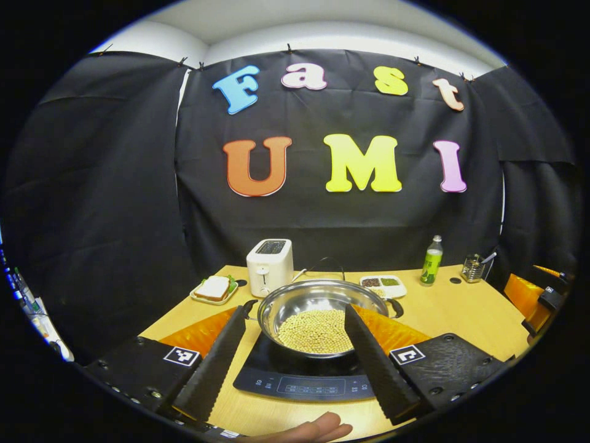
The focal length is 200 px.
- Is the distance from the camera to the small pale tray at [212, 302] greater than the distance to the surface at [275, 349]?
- Yep
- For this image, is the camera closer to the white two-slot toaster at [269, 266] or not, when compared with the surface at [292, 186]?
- Yep
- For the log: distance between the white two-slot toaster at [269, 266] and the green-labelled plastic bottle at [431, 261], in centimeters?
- Roughly 51.4 cm
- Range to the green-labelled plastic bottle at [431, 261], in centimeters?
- Roughly 51.3 cm
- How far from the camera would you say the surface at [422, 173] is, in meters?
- Roughly 0.717 m
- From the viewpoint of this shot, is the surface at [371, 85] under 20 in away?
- Nope
